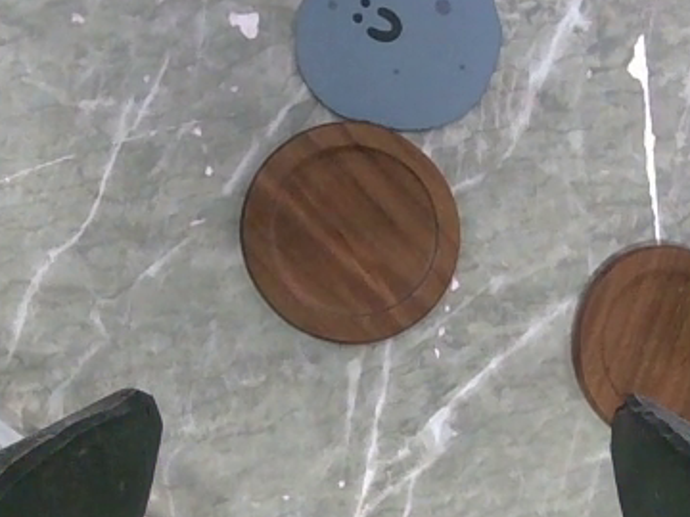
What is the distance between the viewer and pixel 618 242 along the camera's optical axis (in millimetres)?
369

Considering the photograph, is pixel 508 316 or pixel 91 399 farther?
pixel 508 316

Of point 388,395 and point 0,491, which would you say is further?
point 388,395

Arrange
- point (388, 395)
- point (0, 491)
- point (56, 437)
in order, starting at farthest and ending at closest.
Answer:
point (388, 395)
point (56, 437)
point (0, 491)

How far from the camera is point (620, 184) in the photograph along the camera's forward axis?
37.1cm

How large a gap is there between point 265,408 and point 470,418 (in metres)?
0.087

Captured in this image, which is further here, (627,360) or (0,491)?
(627,360)

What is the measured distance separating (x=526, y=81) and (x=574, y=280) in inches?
3.57

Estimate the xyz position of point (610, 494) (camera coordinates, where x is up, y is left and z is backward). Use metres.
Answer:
(-0.107, -0.120, -0.359)

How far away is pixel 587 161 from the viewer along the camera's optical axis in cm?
36.9

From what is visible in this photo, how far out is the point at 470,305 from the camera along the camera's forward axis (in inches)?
13.89

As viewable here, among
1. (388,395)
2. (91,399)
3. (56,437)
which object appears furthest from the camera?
(388,395)

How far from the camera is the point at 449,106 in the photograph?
355 millimetres

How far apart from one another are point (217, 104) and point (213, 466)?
14.4 cm

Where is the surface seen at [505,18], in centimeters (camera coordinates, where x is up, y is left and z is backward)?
(10.5, -7.1, -36.6)

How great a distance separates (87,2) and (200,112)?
0.190ft

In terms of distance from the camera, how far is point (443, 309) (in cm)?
35.1

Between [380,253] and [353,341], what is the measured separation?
0.038 metres

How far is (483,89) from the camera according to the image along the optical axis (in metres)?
0.359

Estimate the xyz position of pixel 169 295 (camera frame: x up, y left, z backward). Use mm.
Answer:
(-15, 67, -329)

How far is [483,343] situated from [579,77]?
128 mm

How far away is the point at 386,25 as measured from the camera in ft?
1.157

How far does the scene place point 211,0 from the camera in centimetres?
34.1
